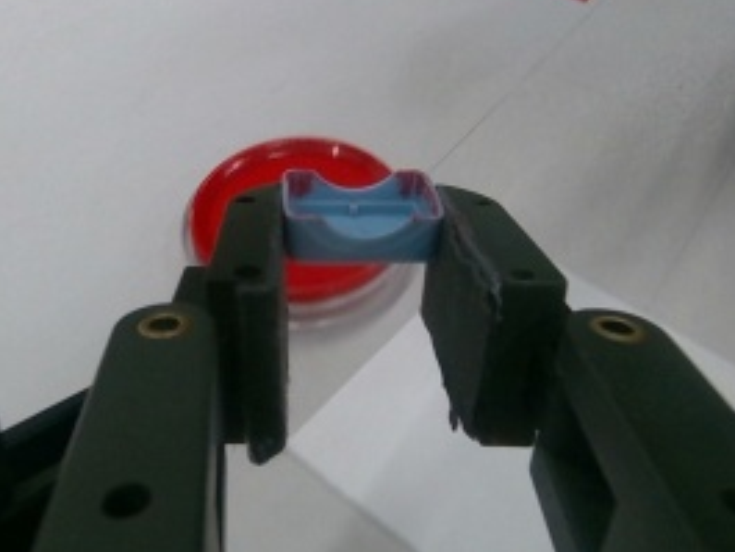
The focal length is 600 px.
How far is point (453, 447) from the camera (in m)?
0.166
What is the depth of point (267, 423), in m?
0.085
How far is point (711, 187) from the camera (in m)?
0.224
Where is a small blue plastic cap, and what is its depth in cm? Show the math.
Location: (361, 217)
Edges: (284, 216), (442, 216)
Size in pixels = 442 - 284 = 158 px
True size ≈ 2.8 cm
Depth = focal length · true size / size in pixels = 600 · 2.8 / 158 = 10.6 cm
